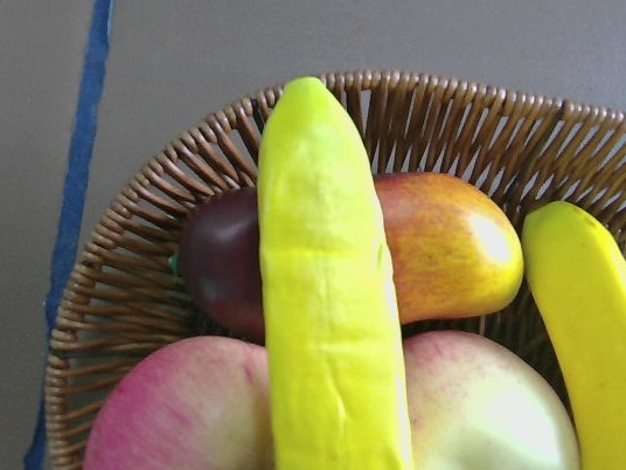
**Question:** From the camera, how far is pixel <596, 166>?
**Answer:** Depth: 20.8 cm.

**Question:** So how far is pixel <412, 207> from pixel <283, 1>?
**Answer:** Just about 11.8 cm.

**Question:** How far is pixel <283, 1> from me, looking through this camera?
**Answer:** It's 23.4 cm away.

